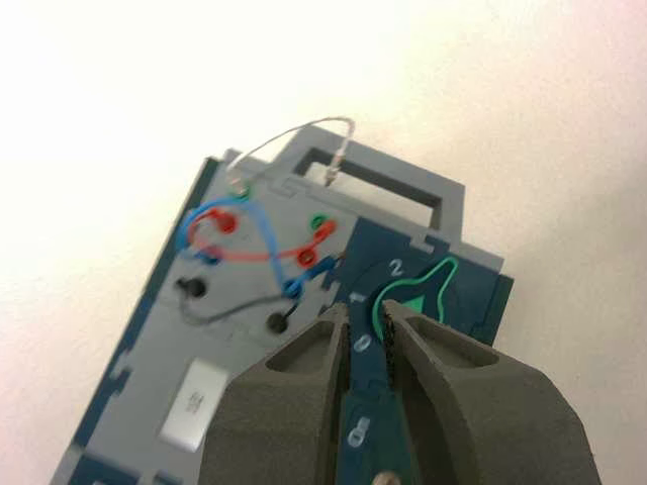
* **distance camera to the surface at [206, 382] (centimetres):** 27.5
* **the surface at [137, 101] vs the surface at [410, 370] nearer:** surface at [410, 370]
* **the surface at [76, 332] camera distance (centimetres):** 36.6
